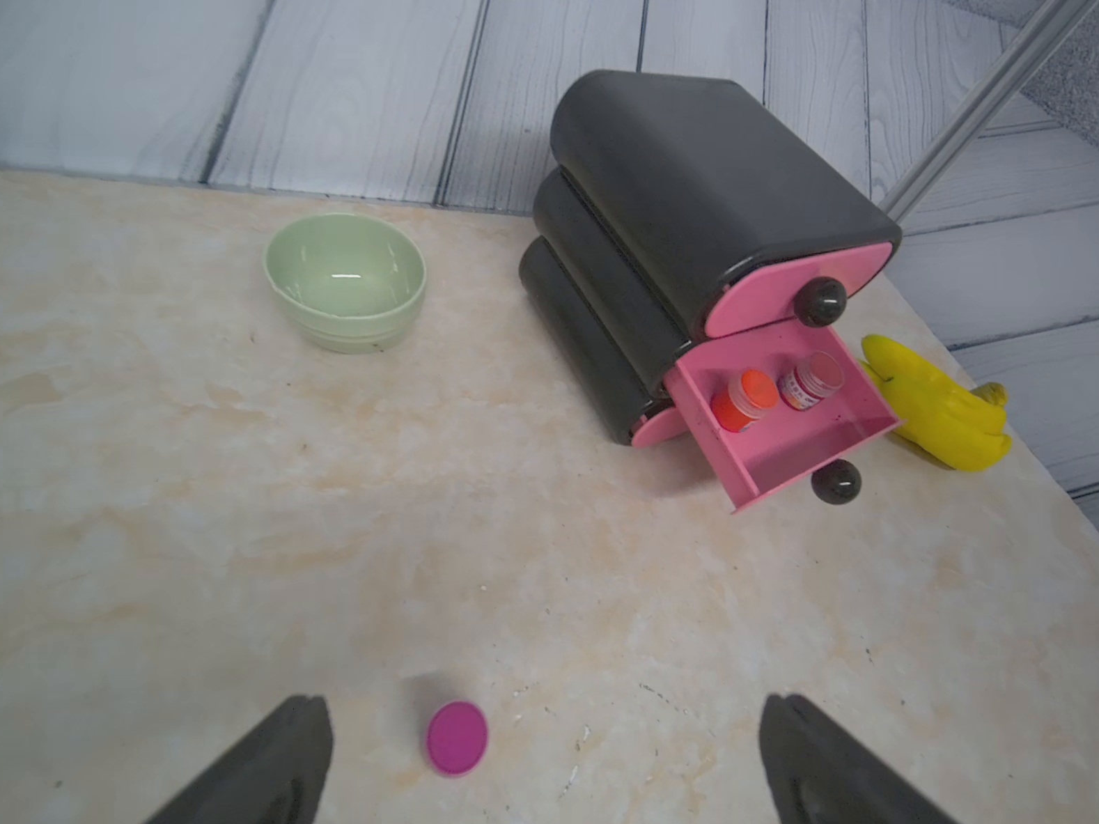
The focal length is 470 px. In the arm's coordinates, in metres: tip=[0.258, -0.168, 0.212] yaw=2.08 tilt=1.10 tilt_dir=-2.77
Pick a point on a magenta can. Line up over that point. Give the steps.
Magenta can: at (815, 378)
Spot straight below the gripper: (437, 755)
Gap right in the image ~ 0.239 m
Gap up in the image ~ 0.214 m
Image right, in the arm's axes = (cos(yaw), sin(yaw)) = (cos(2.08), sin(2.08)) = (-0.487, 0.873)
Image up, in the arm's axes = (-sin(yaw), cos(yaw)) = (-0.873, -0.487)
Move = gap right * image right + gap up * image up = 0.239 * (-0.487, 0.873) + 0.214 * (-0.873, -0.487) = (-0.303, 0.104) m
New position = tip + move = (0.258, -0.168) + (-0.303, 0.104) = (-0.045, -0.064) m
Distance to move = sqrt((-0.303)**2 + 0.104**2) = 0.320 m
Lined up to begin with (within 0.02 m)? 0.320 >= 0.02, so no
